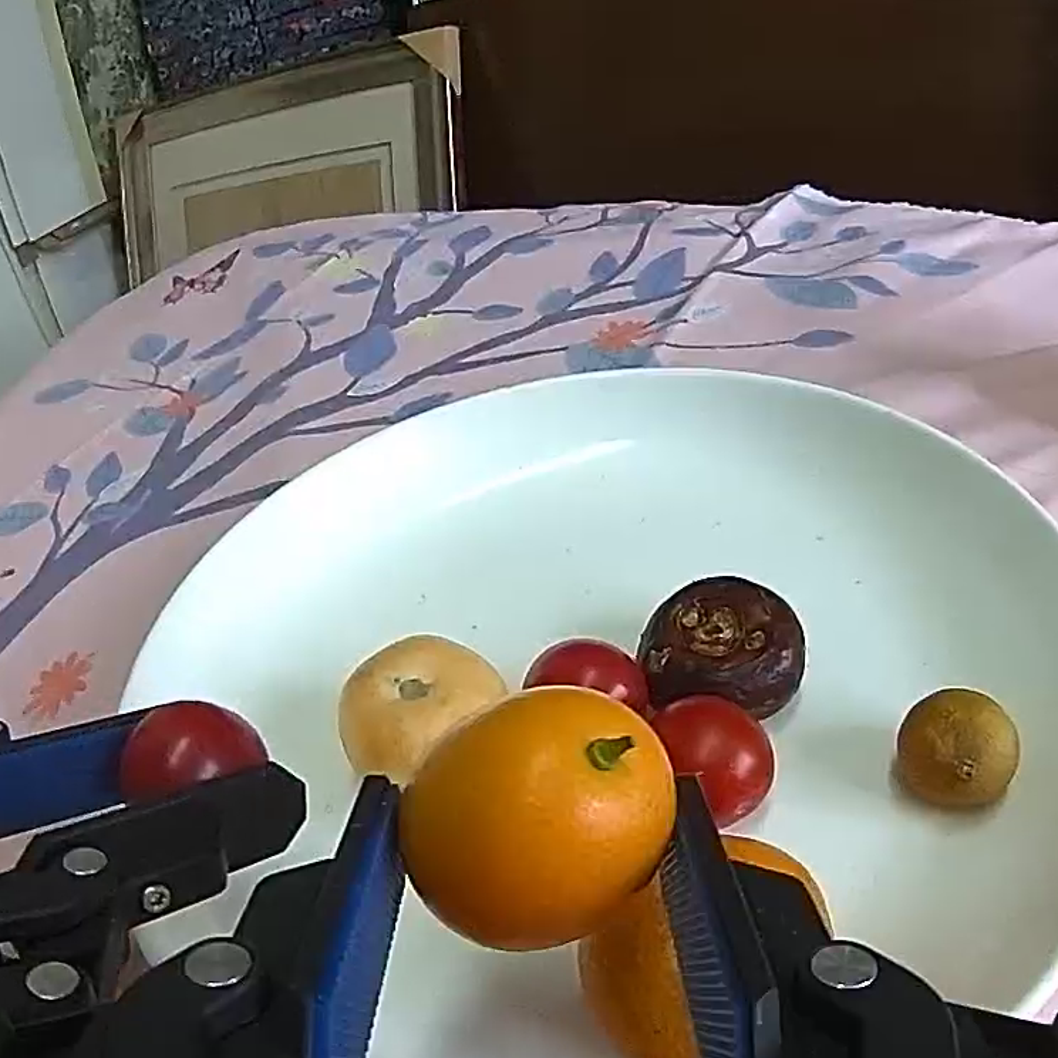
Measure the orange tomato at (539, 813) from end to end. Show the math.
Real size ≈ 3.7 cm
Edges: (435, 913), (640, 718)
Apparent size = √((640 − 435)² + (913 − 718)²) = 283 px
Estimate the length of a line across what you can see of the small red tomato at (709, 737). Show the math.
Real size ≈ 2.9 cm
Edges: (680, 700), (760, 802)
Apparent size = √((760 − 680)² + (802 − 700)²) = 130 px
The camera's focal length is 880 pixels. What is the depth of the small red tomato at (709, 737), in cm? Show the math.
Distance = focal length × real size / apparent size = 880 × 2.9 / 130 = 19.6 cm
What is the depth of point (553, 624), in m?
0.254
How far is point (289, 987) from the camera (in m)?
0.075
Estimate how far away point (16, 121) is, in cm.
110.6
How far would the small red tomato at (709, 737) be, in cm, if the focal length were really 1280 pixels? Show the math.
Distance = focal length × real size / apparent size = 1280 × 2.9 / 130 = 28.6 cm
